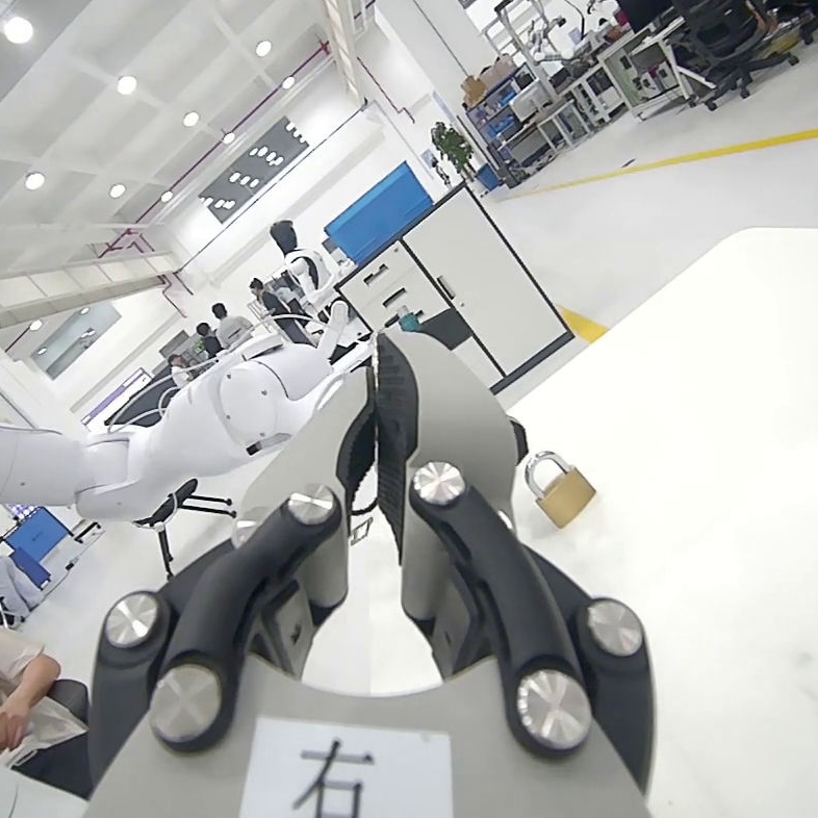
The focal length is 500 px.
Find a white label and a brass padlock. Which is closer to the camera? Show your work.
White label: pixel (322, 786), depth ≈ 5.0 cm
Brass padlock: pixel (571, 492), depth ≈ 40.8 cm
Compare the depths: 5.0 < 40.8
Closer to the camera: white label
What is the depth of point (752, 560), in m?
0.275
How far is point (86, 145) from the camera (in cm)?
486.0
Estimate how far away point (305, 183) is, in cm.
607.2
